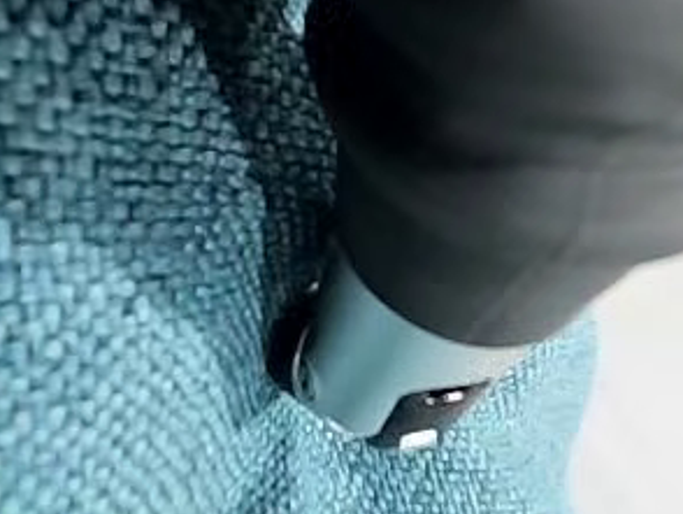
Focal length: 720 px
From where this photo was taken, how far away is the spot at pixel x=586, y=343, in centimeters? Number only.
19.4
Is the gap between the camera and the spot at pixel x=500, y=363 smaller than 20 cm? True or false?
true
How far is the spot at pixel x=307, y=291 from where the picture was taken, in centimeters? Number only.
11.1
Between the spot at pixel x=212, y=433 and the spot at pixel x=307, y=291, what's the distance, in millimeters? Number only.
26
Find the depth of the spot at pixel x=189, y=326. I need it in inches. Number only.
3.7
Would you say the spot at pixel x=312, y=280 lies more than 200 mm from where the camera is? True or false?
false
